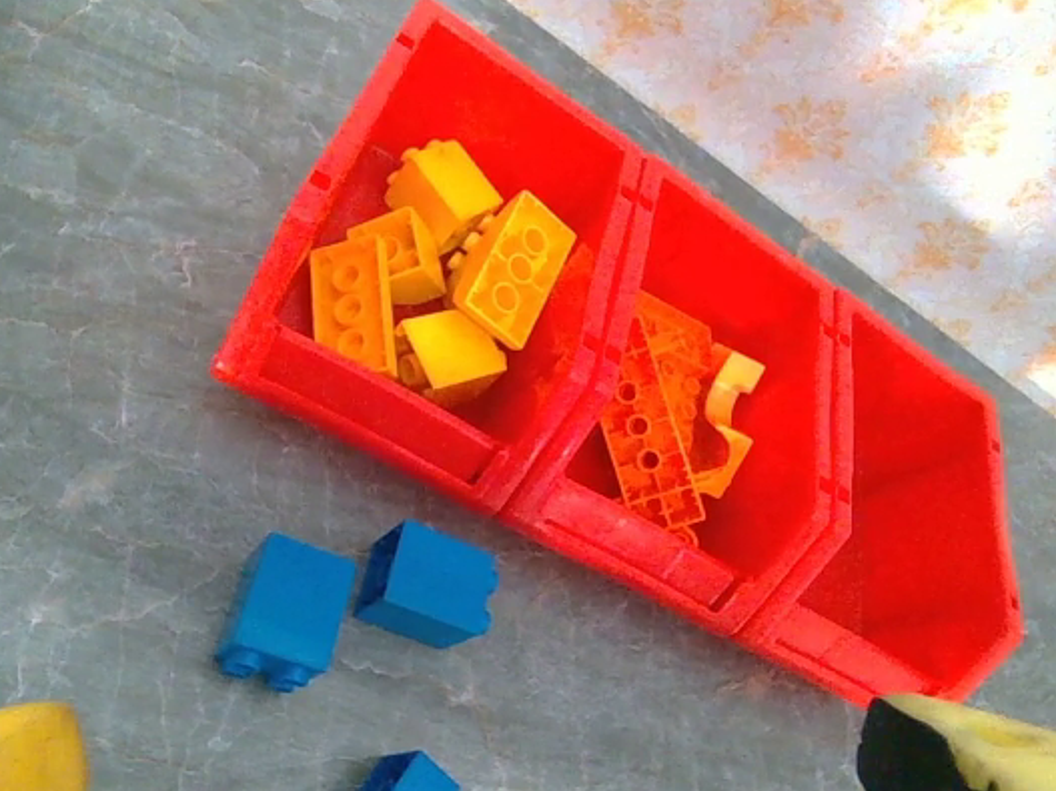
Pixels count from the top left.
The physical width of the blue block @ (429, 585) comes out to 4 cm.
The blue block @ (429, 585) and the orange lego @ (349, 271) differ in depth, and the closer of them is the blue block.
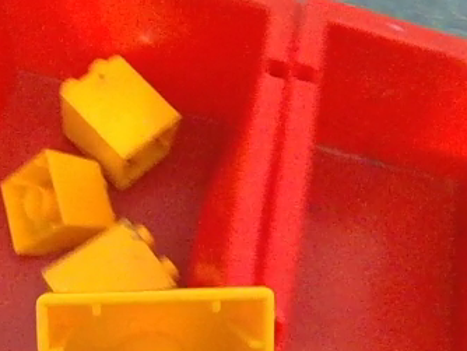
The physical width of the yellow plastic brick @ (119, 122) comes out to 5 cm.
